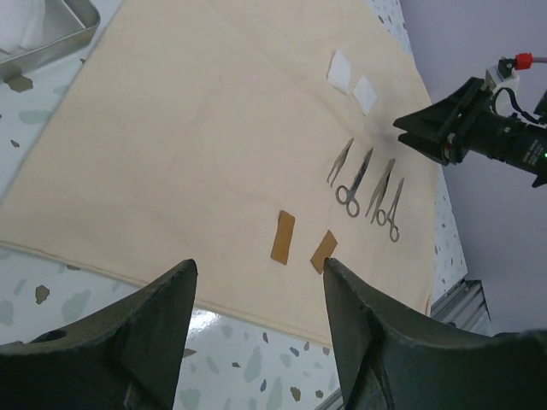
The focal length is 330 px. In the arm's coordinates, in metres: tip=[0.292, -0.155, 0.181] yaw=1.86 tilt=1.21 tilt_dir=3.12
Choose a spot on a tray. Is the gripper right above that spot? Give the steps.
Tray: at (71, 21)
Going straight down, the gripper lands at: (137, 277)
Error right in the image: about -0.077 m
Error up in the image: about 0.204 m
Image right, in the arm's axes = (cos(yaw), sin(yaw)) = (cos(1.86), sin(1.86)) = (-0.285, 0.958)
Image up, in the arm's axes = (-sin(yaw), cos(yaw)) = (-0.958, -0.285)
Move = error right * image right + error up * image up = -0.077 * (-0.285, 0.958) + 0.204 * (-0.958, -0.285) = (-0.173, -0.132) m
Target = tip + move = (0.292, -0.155) + (-0.173, -0.132) = (0.119, -0.287) m
Distance to move = sqrt((-0.173)^2 + (-0.132)^2) = 0.218 m
Lined up (within 0.02 m)? 0.218 >= 0.02, so no
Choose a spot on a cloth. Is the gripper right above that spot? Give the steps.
Cloth: at (172, 155)
Going straight down, the gripper lands at: (137, 277)
Error right in the image: about 0.020 m
Error up in the image: about 0.112 m
Image right, in the arm's axes = (cos(yaw), sin(yaw)) = (cos(1.86), sin(1.86)) = (-0.285, 0.958)
Image up, in the arm's axes = (-sin(yaw), cos(yaw)) = (-0.958, -0.285)
Move = error right * image right + error up * image up = 0.020 * (-0.285, 0.958) + 0.112 * (-0.958, -0.285) = (-0.113, -0.013) m
Target = tip + move = (0.292, -0.155) + (-0.113, -0.013) = (0.179, -0.168) m
Distance to move = sqrt((-0.113)^2 + (-0.013)^2) = 0.114 m
Lined up (within 0.02 m)? 0.114 >= 0.02, so no
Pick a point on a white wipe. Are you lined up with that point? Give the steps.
White wipe: at (338, 77)
Going straight down, the gripper lands at: (137, 277)
Error right in the image: about 0.273 m
Error up in the image: about 0.316 m
Image right, in the arm's axes = (cos(yaw), sin(yaw)) = (cos(1.86), sin(1.86)) = (-0.285, 0.958)
Image up, in the arm's axes = (-sin(yaw), cos(yaw)) = (-0.958, -0.285)
Move = error right * image right + error up * image up = 0.273 * (-0.285, 0.958) + 0.316 * (-0.958, -0.285) = (-0.381, 0.171) m
Target = tip + move = (0.292, -0.155) + (-0.381, 0.171) = (-0.089, 0.016) m
Distance to move = sqrt((-0.381)^2 + 0.171^2) = 0.418 m
Lined up (within 0.02 m)? 0.418 >= 0.02, so no
